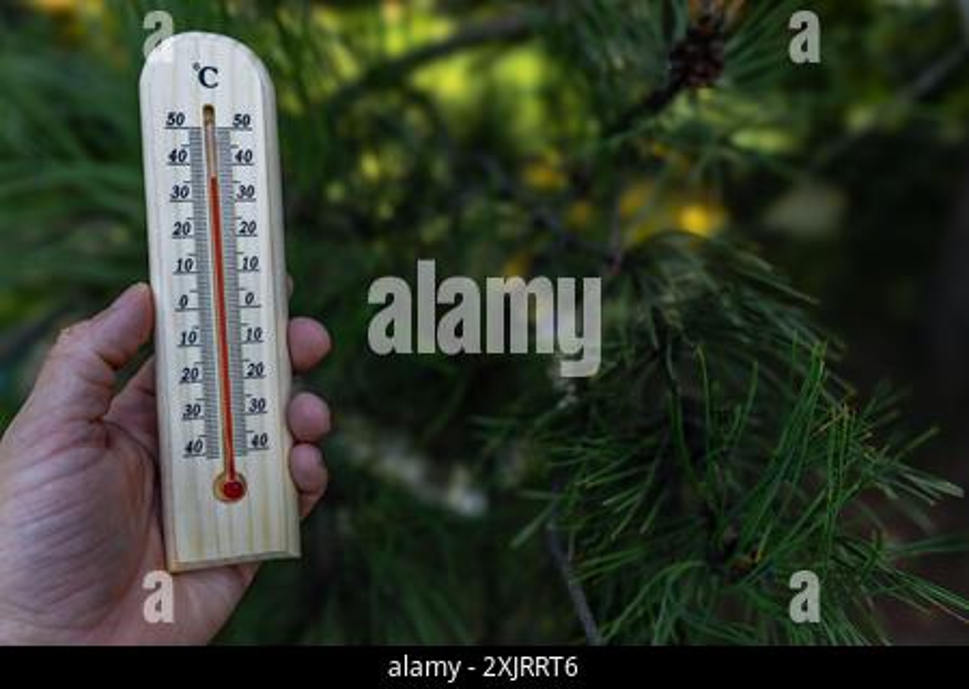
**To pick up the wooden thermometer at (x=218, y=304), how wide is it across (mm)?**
~49 millimetres

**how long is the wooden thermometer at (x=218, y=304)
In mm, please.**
~198 millimetres

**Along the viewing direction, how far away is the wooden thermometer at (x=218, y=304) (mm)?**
~673 millimetres

